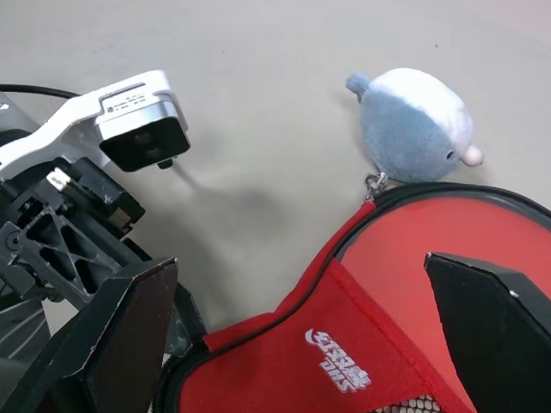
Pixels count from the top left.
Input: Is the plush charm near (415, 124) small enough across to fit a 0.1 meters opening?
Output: yep
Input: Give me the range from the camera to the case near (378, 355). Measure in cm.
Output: approx. 18.4 centimeters
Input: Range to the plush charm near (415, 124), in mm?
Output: approx. 213 millimeters
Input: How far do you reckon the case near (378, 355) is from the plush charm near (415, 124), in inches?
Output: approx. 5.1 inches
